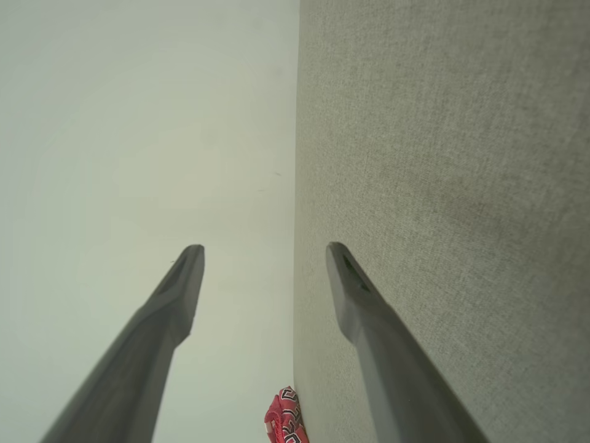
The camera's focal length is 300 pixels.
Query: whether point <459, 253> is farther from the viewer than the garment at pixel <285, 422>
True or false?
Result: False.
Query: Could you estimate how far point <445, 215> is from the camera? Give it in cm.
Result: 15.0 centimeters.
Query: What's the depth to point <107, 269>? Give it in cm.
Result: 65.7 centimeters.
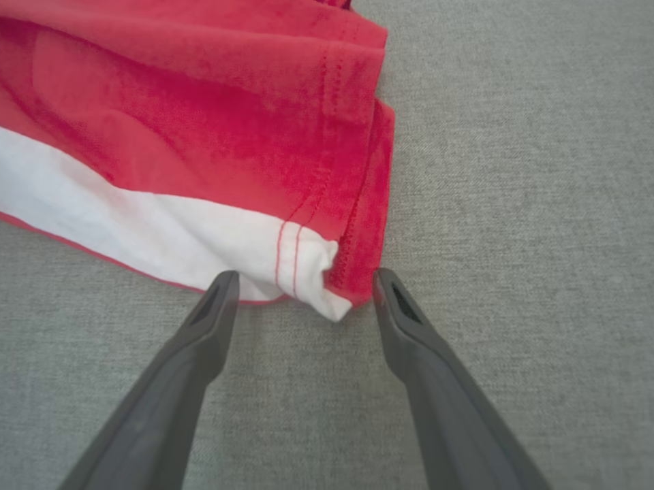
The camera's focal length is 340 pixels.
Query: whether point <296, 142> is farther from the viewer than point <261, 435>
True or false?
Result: True.
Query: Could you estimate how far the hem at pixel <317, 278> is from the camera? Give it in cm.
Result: 9.5 centimeters.
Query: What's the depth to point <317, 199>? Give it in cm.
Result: 12.9 centimeters.
